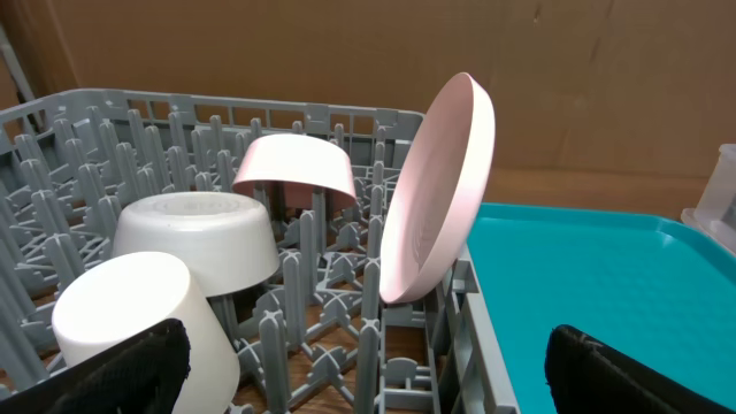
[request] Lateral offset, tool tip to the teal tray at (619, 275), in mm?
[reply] right 262 mm
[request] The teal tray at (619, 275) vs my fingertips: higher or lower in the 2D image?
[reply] higher
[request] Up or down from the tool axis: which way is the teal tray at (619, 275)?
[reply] down
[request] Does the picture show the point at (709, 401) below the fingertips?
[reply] yes
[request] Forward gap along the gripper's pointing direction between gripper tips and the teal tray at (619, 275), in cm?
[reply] 25 cm
